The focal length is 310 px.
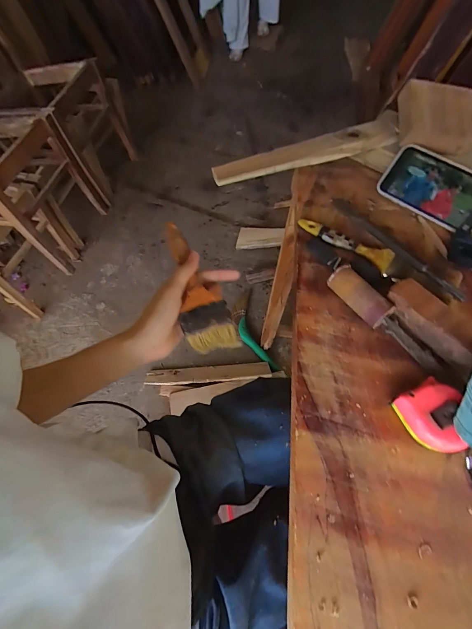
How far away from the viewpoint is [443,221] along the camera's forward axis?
452 mm

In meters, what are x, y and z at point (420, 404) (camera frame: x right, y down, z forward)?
(0.186, 0.091, 0.309)

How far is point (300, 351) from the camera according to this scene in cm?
36.6

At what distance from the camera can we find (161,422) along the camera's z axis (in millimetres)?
550

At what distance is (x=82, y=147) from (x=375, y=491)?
151.3cm

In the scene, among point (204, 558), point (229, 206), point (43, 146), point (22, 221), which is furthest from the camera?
point (229, 206)

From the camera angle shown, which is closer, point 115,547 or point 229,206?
point 115,547

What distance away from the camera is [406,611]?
0.259 m

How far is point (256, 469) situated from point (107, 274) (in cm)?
127.8

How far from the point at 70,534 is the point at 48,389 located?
195 mm

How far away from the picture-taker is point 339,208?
1.583 feet

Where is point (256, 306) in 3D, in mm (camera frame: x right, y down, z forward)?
(98, -36, 1441)

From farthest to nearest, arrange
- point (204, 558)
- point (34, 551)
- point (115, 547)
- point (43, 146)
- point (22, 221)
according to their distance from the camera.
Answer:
point (43, 146) → point (22, 221) → point (204, 558) → point (115, 547) → point (34, 551)

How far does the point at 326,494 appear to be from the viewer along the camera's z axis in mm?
300

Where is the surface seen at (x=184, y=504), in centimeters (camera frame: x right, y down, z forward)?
(-6.3, 23.6, 38.0)

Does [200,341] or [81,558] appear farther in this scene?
[200,341]

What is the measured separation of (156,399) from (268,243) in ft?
2.938

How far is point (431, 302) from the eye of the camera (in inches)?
14.01

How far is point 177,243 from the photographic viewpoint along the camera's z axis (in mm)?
370

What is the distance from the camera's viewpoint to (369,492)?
299mm

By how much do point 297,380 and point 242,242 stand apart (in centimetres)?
128.5

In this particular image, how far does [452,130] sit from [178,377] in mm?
1077

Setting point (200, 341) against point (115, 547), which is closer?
point (115, 547)
